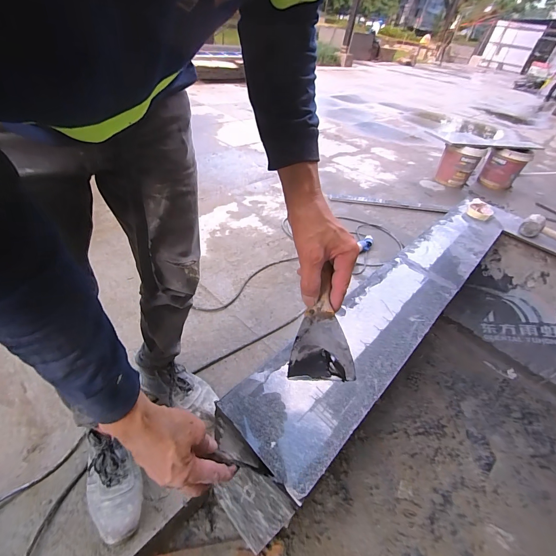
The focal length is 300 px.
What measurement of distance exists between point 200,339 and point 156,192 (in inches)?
27.29

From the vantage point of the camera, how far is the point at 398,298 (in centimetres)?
74.2

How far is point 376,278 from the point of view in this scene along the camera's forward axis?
0.79 m

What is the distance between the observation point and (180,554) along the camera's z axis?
0.76m

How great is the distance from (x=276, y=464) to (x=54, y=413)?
0.74 metres

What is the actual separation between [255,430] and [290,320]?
2.456ft

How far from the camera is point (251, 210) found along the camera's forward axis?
184.6 centimetres

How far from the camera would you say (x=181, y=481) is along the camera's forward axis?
0.34 m

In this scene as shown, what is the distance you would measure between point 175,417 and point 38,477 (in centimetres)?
66.4

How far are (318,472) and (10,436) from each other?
0.83 metres

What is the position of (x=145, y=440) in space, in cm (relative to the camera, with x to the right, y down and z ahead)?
(-14.4, 17.5, 32.0)

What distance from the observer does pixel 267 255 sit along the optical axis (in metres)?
1.51

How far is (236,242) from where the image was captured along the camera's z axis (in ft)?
5.08

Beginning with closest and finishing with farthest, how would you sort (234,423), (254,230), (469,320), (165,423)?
(165,423), (234,423), (469,320), (254,230)

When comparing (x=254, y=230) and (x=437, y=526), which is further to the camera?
(x=254, y=230)

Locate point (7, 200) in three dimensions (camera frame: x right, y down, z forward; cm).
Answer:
(-21.8, -6.3, 22.5)

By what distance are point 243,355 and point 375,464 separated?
0.55 metres

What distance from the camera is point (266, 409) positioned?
0.49 m

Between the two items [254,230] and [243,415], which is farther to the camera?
[254,230]

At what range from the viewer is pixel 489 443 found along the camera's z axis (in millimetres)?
1140

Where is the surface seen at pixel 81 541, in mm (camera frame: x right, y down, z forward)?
(-425, 564, 640)

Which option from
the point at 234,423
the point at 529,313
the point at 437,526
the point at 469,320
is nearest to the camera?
the point at 234,423
